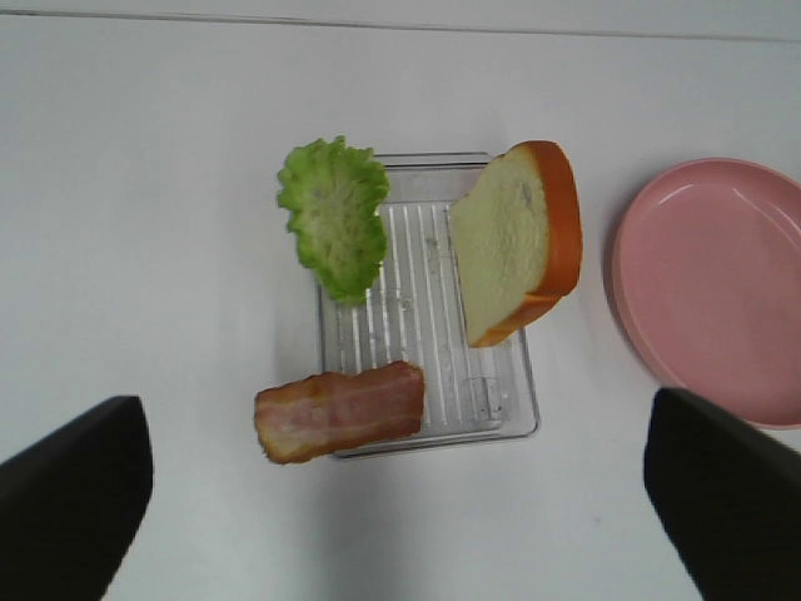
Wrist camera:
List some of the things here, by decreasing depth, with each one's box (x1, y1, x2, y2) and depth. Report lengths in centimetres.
pink plate: [612, 159, 801, 428]; 48.9 cm
clear plastic tray: [319, 154, 538, 457]; 44.4 cm
green lettuce leaf: [278, 136, 389, 304]; 41.2 cm
bread slice: [449, 141, 582, 347]; 36.0 cm
bacon strip: [254, 362, 424, 463]; 35.9 cm

